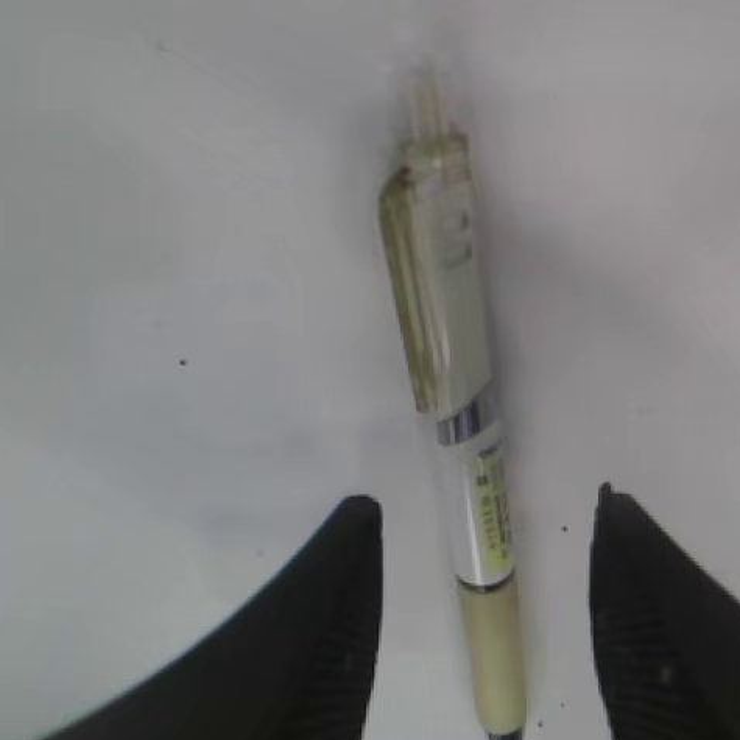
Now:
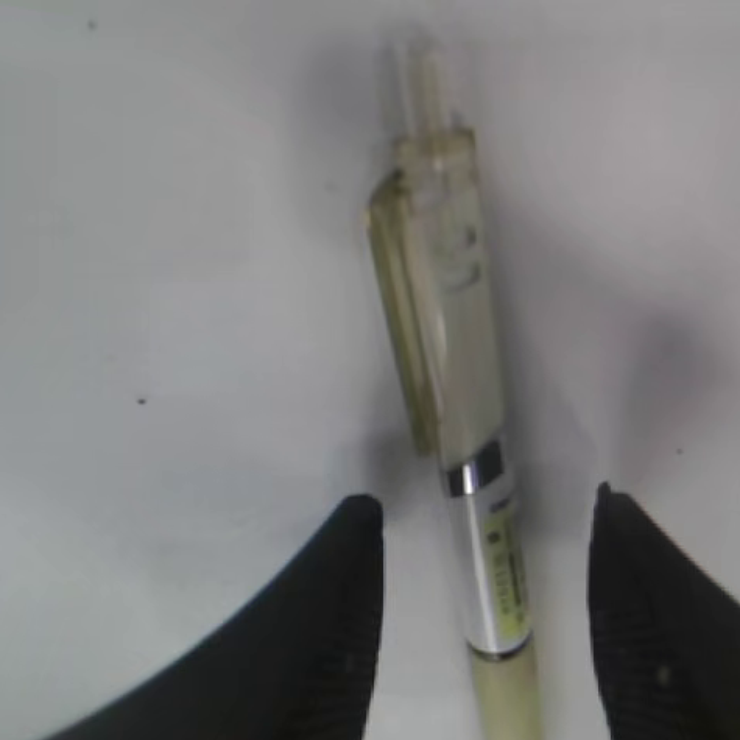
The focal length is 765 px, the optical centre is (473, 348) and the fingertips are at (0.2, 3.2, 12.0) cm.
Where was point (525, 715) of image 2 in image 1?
[509, 644]
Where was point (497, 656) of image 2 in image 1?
[483, 588]
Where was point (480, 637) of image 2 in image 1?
[468, 571]
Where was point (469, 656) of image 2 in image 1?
[460, 591]
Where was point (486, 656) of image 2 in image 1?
[474, 588]
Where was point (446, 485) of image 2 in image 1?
[441, 434]
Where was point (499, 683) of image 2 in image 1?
[485, 613]
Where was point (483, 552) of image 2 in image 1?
[472, 493]
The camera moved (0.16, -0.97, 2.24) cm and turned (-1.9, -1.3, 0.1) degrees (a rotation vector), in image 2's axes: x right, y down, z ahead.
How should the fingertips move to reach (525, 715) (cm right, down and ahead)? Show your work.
Same point in image 1: (509, 644)
Lens distortion: small
With the camera's turn undone = (509, 644) rotated by (1.9, 1.3, -0.1) degrees = (526, 615)
Parallax in y = 615 - 715 = -100 px
Pixels from centre = 615 - 348 = 267 px
Depth = (focal length * move down - pixels from centre * move ahead) / parallax = (765 * (-0.97) - 267 * 2.24) / (-100) = (-742.05 - 598.08) / (-100) = -1340.13 / (-100) = 13.4 cm
Right of the camera = (x - centre x) * depth / focal length = (525 - 473) * 13.4 / 765 = 0.9 cm
Down from the camera = (y - centre y) * depth / focal length = (715 - 348) * 13.4 / 765 = 6.4 cm
Offset = (right, down, depth) - fingertips = (0.9, 6.4, 13.4) - (0.2, 3.2, 12.0) = (0.7, 3.2, 1.4) cm
Is that point where the fingertips would close? no
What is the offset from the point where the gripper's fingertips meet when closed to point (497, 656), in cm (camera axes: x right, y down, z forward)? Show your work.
Same point in image 1: (483, 588)
Lens distortion: small
With the camera's turn undone = (483, 588) rotated by (1.9, 1.3, -0.1) degrees = (501, 561)
Parallax in y = 561 - 656 = -95 px
Pixels from centre = 561 - 348 = 213 px
Depth = (focal length * move down - pixels from centre * move ahead) / parallax = (765 * (-0.97) - 213 * 2.24) / (-95) = (-742.05 - 477.12) / (-95) = -1219.17 / (-95) = 12.8 cm
Right of the camera = (x - centre x) * depth / focal length = (497 - 473) * 12.8 / 765 = 0.4 cm
Down from the camera = (y - centre y) * depth / focal length = (656 - 348) * 12.8 / 765 = 5.2 cm
Offset = (right, down, depth) - fingertips = (0.4, 5.2, 12.8) - (0.2, 3.2, 12.0) = (0.2, 2.0, 0.8) cm
Is that point where the fingertips would close? no
